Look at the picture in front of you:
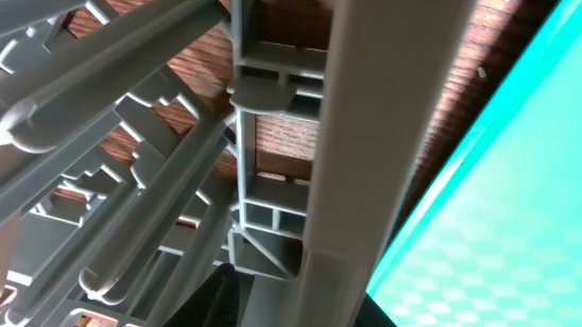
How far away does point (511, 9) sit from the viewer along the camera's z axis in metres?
0.104

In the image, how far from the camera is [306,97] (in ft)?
0.425

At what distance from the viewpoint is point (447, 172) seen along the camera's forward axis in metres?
0.143

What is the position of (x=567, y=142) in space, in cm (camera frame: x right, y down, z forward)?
(10.2, -0.8, 12.8)

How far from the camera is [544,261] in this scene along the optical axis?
169 mm

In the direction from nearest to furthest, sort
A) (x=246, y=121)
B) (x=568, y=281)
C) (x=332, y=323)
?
(x=332, y=323) → (x=246, y=121) → (x=568, y=281)

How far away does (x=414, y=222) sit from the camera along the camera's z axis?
165 millimetres

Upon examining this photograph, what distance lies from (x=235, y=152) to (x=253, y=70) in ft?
0.150

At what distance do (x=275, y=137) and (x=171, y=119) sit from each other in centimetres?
5.3

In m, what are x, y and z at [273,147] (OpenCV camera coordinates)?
(-0.008, -0.008, 0.159)

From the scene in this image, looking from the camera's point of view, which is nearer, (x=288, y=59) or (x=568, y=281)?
(x=288, y=59)

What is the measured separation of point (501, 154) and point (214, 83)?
0.120 m

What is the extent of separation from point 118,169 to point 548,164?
19.5cm

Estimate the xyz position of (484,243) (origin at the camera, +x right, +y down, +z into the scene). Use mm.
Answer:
(94, 39, 170)

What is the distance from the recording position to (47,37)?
14.0 cm

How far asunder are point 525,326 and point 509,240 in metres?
0.078

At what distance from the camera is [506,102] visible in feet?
0.397

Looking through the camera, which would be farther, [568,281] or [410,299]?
[410,299]

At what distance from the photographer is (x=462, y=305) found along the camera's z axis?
20.6 cm

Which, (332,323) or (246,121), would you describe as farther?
(246,121)

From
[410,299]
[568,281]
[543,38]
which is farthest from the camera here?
[410,299]

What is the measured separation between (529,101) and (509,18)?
32 millimetres

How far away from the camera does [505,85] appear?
115 mm
